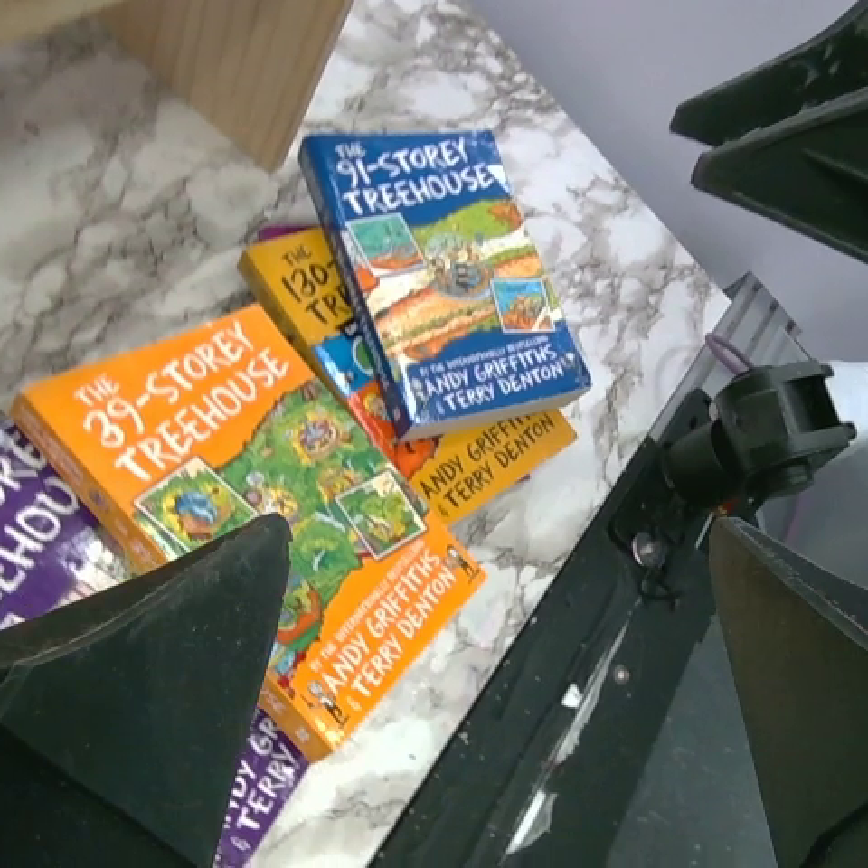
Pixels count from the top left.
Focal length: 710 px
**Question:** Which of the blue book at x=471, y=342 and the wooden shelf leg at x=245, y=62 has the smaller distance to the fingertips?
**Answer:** The blue book

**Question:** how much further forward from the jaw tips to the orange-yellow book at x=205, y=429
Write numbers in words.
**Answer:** Fourteen centimetres

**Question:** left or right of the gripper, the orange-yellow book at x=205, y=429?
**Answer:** Left

